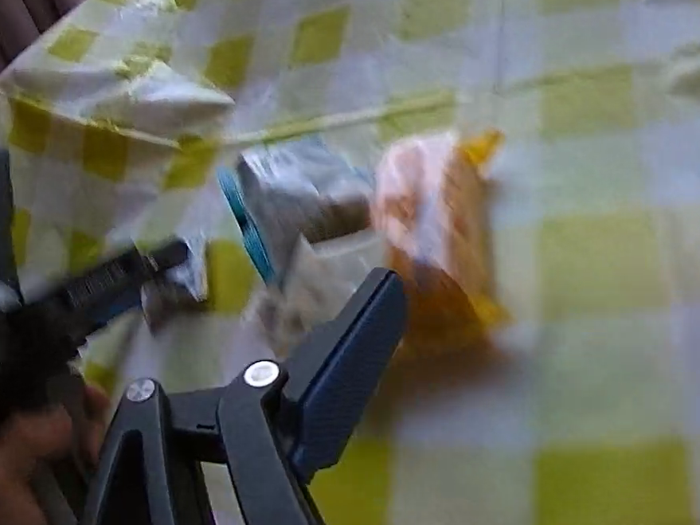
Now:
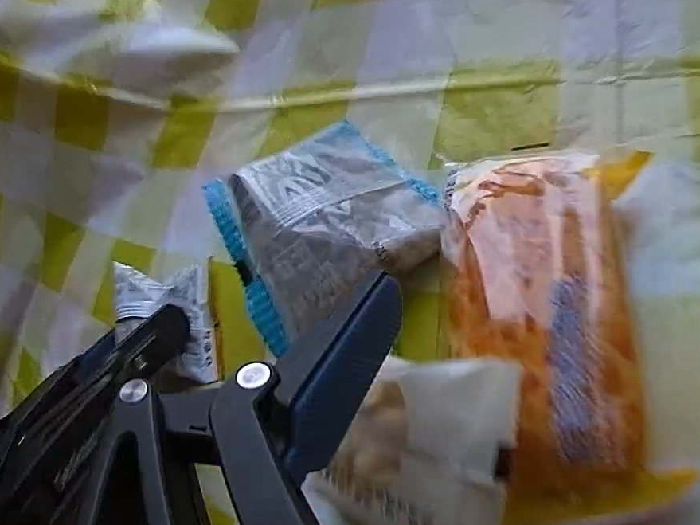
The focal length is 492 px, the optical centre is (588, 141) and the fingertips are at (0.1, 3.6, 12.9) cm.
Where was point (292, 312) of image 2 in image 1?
[273, 240]
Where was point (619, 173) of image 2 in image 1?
[480, 145]
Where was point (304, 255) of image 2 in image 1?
[283, 205]
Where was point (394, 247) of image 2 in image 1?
[341, 202]
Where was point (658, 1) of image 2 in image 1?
[529, 41]
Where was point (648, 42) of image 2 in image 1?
[520, 71]
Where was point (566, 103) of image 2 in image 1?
[460, 117]
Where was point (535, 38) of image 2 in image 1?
[443, 76]
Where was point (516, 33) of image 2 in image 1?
[430, 73]
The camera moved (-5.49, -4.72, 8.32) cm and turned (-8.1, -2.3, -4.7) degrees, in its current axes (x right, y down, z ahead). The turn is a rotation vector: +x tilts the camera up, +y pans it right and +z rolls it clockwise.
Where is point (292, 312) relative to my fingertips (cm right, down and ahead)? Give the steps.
Match in image 1: (273, 240)
Lens distortion: too large to triangulate
Depth ≈ 12.8 cm
Right of the camera ≈ -9.4 cm
Down from the camera ≈ 5.4 cm
Offset = (right, down, depth) - fingertips = (-9.4, 5.4, 12.8) - (0.1, 3.6, 12.9) = (-9.5, 1.8, -0.1) cm
Between the fingers? no
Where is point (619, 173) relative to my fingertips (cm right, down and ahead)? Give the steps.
Match in image 1: (480, 145)
Lens distortion: small
Without the rotation = (480, 145) rotated by (8.1, 2.3, 4.7) degrees = (502, 67)
Shift in x = 502 - 619 = -117 px
Pixels from centre = 502 - 588 = -86 px
Depth = (focal length * move right - pixels from centre * move ahead) / shift = (492 * (-5.49) - (-86) * 8.32) / (-117) = (-2701.08 - (-715.52)) / (-117) = -1985.56 / (-117) = 17.0 cm
Right of the camera = (x - centre x) * depth / focal length = (619 - 588) * 17.0 / 492 = 1.1 cm
Down from the camera = (y - centre y) * depth / focal length = (173 - 141) * 17.0 / 492 = 1.1 cm
Offset = (right, down, depth) - fingertips = (1.1, 1.1, 17.0) - (0.1, 3.6, 12.9) = (1.0, -2.5, 4.1) cm
Between the fingers? no
